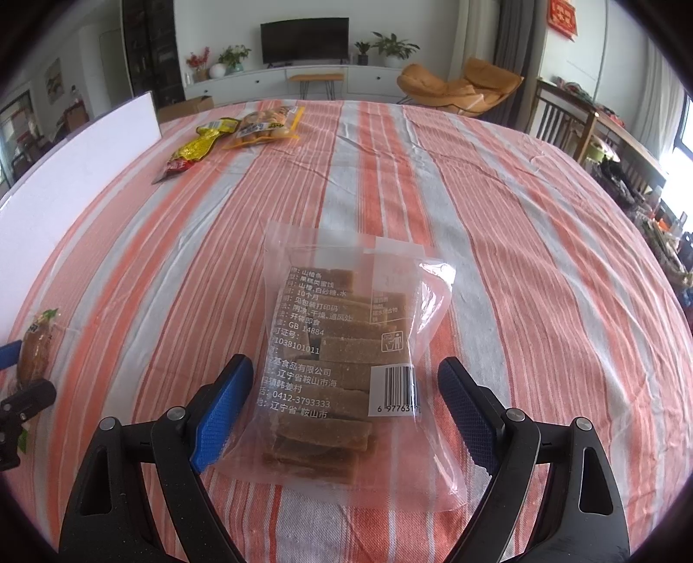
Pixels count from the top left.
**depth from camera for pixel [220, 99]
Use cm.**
210.9 centimetres

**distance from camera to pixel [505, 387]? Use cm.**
11.2 centimetres

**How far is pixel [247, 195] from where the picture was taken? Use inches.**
8.3 inches

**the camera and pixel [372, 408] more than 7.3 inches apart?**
no

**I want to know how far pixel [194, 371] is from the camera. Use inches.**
4.5 inches

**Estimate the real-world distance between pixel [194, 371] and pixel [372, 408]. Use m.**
0.090 metres

